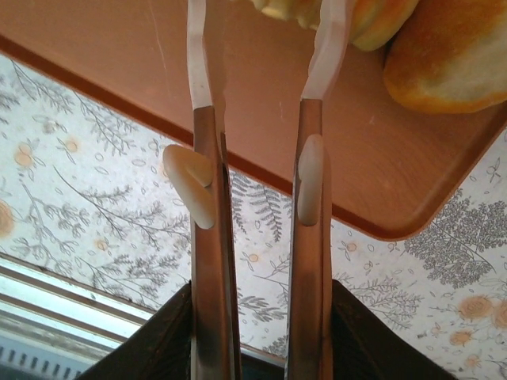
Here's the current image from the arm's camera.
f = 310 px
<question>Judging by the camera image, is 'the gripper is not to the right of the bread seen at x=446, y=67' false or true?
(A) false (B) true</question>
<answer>B</answer>
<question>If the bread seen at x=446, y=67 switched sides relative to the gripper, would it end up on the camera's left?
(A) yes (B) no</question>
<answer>A</answer>
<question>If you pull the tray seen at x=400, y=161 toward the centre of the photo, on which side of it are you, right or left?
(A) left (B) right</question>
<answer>A</answer>
